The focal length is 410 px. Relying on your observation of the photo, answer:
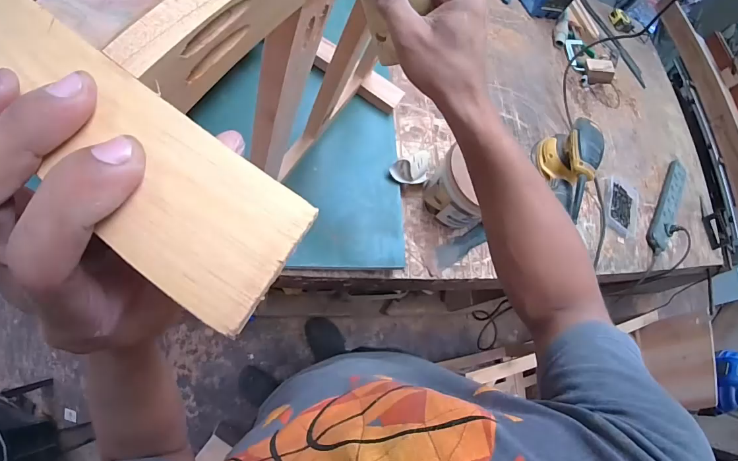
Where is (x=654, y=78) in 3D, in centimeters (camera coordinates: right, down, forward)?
(99.0, -50.6, 107.2)

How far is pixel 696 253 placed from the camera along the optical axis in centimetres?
90.3

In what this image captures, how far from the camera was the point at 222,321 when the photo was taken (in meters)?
0.090

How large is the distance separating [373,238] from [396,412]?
0.998 feet

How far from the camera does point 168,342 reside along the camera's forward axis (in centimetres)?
123.4

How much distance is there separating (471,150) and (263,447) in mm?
317

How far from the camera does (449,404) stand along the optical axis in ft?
0.896

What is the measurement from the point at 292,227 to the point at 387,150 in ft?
1.789

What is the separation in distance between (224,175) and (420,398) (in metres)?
0.268

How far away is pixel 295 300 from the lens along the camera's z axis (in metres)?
1.141

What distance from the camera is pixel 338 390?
39.1 centimetres

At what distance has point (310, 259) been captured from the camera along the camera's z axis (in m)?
0.576

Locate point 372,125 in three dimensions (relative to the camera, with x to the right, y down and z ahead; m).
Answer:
(0.005, -0.168, 0.635)

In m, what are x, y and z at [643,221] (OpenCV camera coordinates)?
(0.672, -0.012, 0.834)

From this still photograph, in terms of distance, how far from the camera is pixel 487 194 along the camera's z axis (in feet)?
1.098

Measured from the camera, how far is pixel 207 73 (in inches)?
5.29
